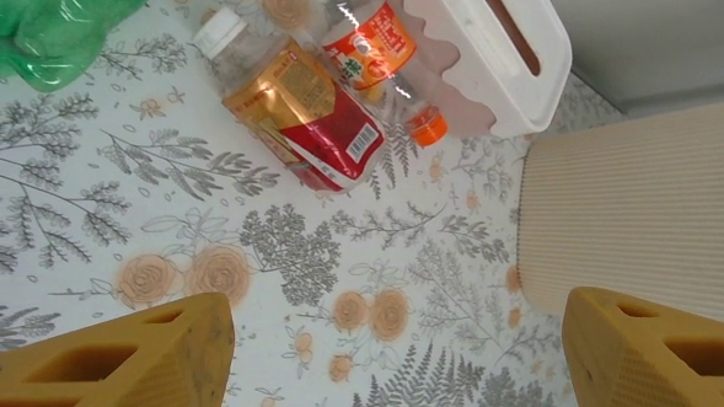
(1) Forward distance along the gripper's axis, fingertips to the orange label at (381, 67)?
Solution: 0.26 meters
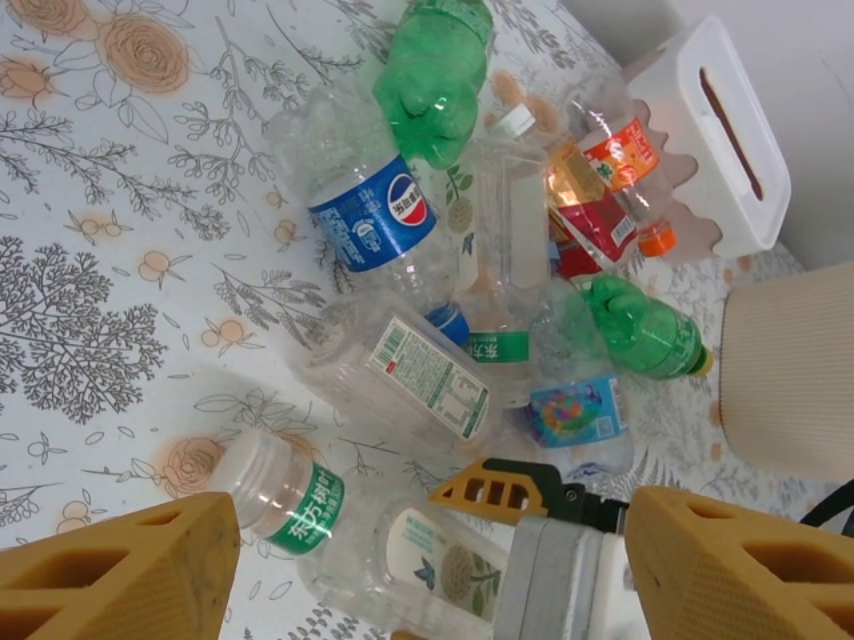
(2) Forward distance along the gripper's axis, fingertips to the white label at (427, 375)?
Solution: 0.15 meters
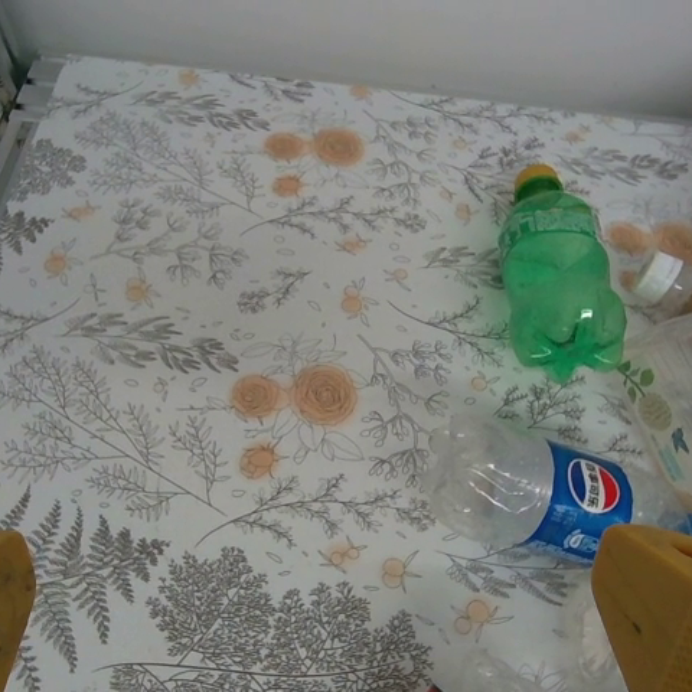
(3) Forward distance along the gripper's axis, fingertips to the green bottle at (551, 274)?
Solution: 0.24 meters
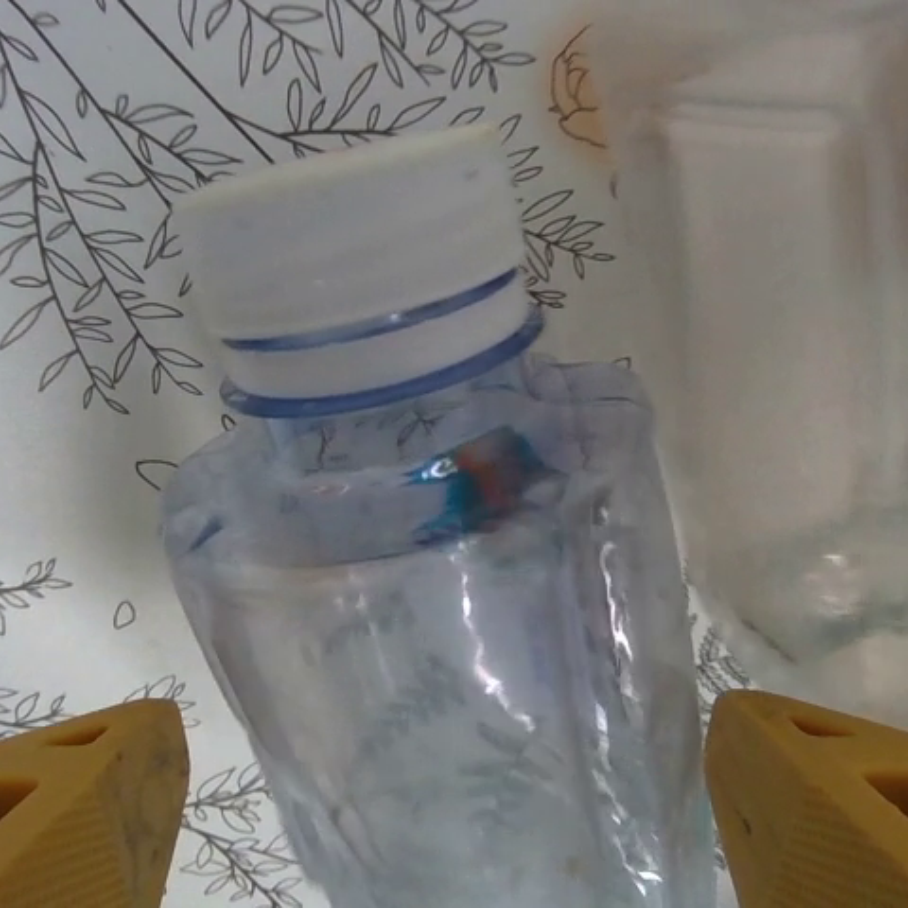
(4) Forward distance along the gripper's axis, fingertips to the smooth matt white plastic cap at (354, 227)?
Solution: 0.03 meters
